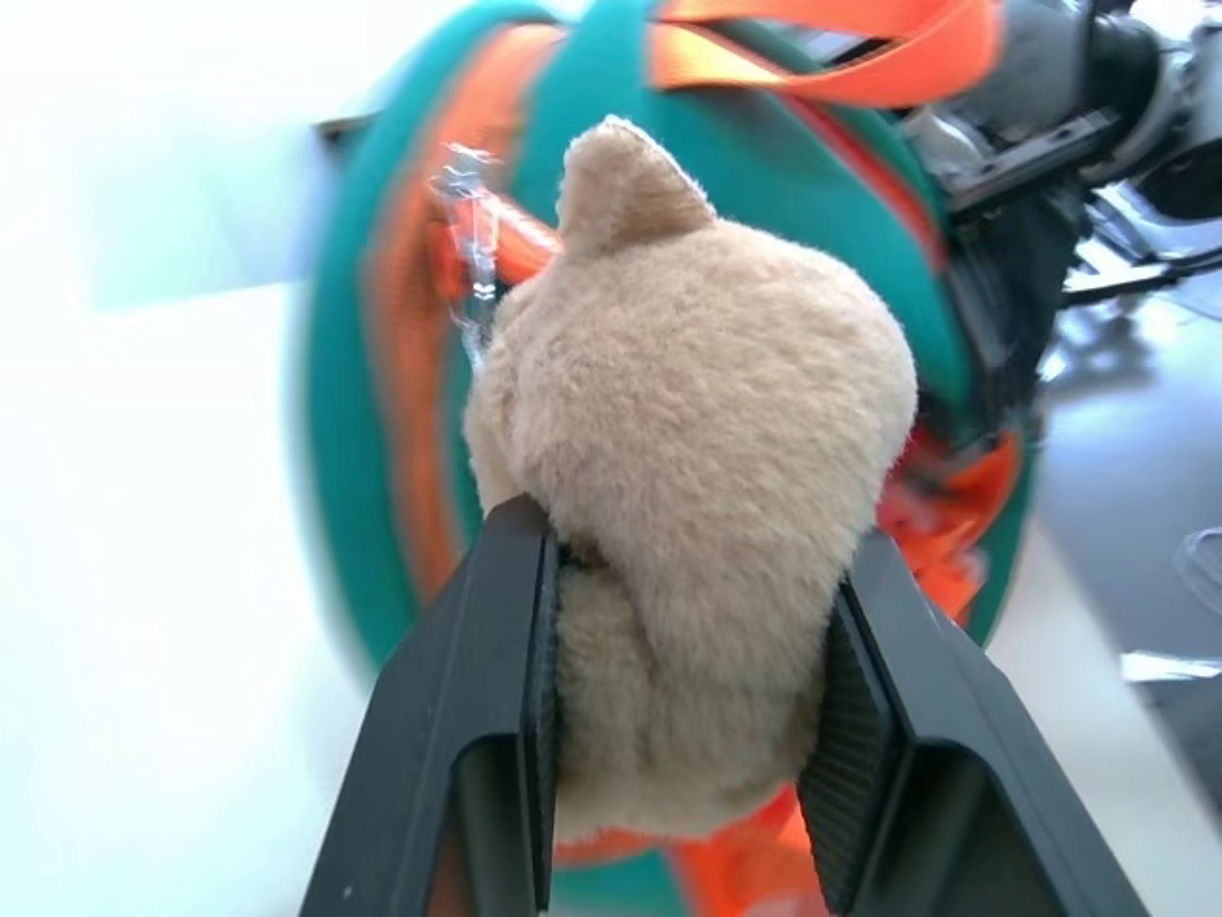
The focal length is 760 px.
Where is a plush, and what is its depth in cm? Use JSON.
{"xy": [694, 390], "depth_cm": 7.3}
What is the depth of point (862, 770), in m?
0.063
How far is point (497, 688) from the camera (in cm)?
6.2
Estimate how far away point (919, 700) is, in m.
0.061
